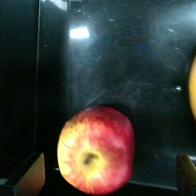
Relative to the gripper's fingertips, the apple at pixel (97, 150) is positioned 1.1 centimetres to the left, 0.7 centimetres up and 1.1 centimetres forward.
